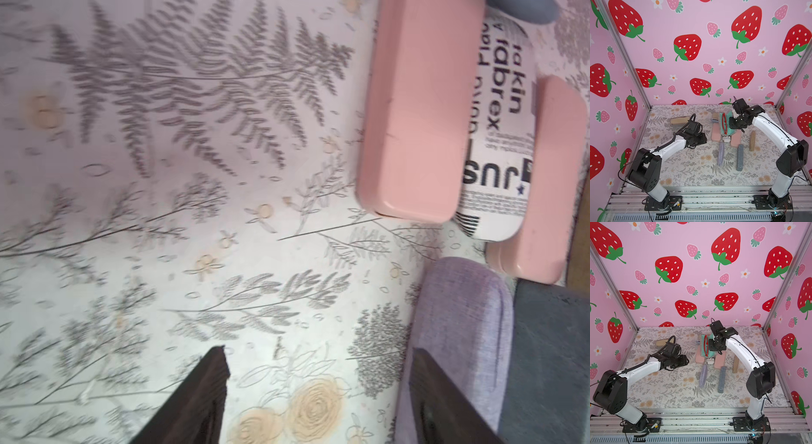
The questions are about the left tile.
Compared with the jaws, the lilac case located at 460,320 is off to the right.
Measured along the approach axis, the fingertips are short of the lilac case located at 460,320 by 2.7 inches.
